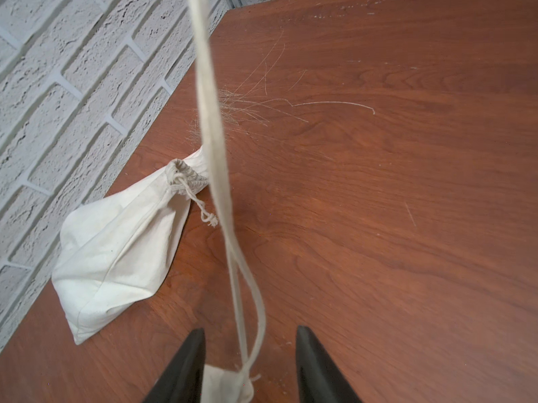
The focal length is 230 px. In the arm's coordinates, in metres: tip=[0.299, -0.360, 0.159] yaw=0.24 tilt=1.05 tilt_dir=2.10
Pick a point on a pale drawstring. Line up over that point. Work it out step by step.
Pale drawstring: at (208, 216)
Where the gripper would land: (321, 339)
Error right in the image: about -0.133 m
Error up in the image: about 0.143 m
Image right, in the arm's axes = (cos(yaw), sin(yaw)) = (cos(0.24), sin(0.24)) = (0.971, 0.238)
Image up, in the arm's axes = (-sin(yaw), cos(yaw)) = (-0.238, 0.971)
Move = error right * image right + error up * image up = -0.133 * (0.971, 0.238) + 0.143 * (-0.238, 0.971) = (-0.163, 0.107) m
Goal = tip + move = (0.299, -0.360) + (-0.163, 0.107) = (0.136, -0.253) m
Distance to move = sqrt((-0.163)^2 + 0.107^2) = 0.195 m
Lined up to begin with (within 0.02 m)? 0.195 >= 0.02, so no
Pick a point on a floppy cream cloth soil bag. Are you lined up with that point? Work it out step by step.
Floppy cream cloth soil bag: at (120, 235)
Where the gripper would land: (321, 339)
Error right in the image: about -0.182 m
Error up in the image: about 0.094 m
Image right, in the arm's axes = (cos(yaw), sin(yaw)) = (cos(0.24), sin(0.24)) = (0.971, 0.238)
Image up, in the arm's axes = (-sin(yaw), cos(yaw)) = (-0.238, 0.971)
Move = error right * image right + error up * image up = -0.182 * (0.971, 0.238) + 0.094 * (-0.238, 0.971) = (-0.199, 0.048) m
Goal = tip + move = (0.299, -0.360) + (-0.199, 0.048) = (0.100, -0.312) m
Distance to move = sqrt((-0.199)^2 + 0.048^2) = 0.205 m
Lined up (within 0.02 m)? 0.205 >= 0.02, so no
